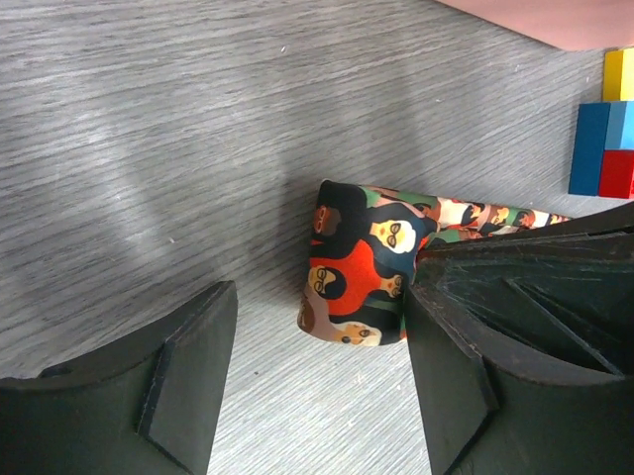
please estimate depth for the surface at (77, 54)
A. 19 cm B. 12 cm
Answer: B
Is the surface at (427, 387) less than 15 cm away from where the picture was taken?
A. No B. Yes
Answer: B
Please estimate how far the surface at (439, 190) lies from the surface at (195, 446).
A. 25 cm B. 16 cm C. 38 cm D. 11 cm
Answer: B
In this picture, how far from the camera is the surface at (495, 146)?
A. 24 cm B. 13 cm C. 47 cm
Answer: A
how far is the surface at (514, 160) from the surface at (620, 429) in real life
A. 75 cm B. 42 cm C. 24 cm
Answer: C
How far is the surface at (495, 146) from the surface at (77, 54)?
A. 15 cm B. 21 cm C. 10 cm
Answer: B
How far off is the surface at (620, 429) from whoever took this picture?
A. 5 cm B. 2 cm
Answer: A
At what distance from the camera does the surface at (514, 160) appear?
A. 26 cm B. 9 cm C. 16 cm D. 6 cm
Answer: A
